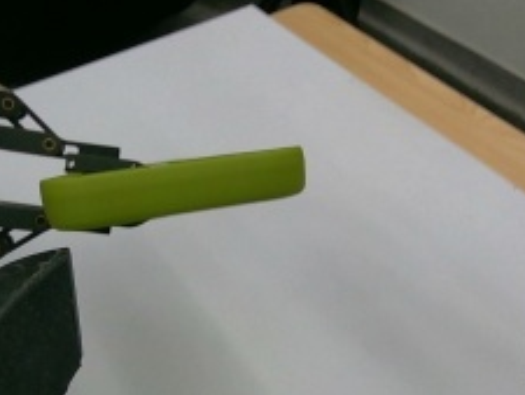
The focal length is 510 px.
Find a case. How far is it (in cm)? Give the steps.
Position in the image: (178, 185)
Endpoints: (42, 207), (303, 173)
Apparent span = √((303 - 42)² + (207 - 173)²) = 263 px
Physical span ≈ 7.0 cm
Distance from the camera = focal length × physical span / apparent span = 510 × 7.0 / 263 = 13.6 cm
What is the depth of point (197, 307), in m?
0.38
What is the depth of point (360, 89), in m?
0.55
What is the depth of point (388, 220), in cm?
43.0
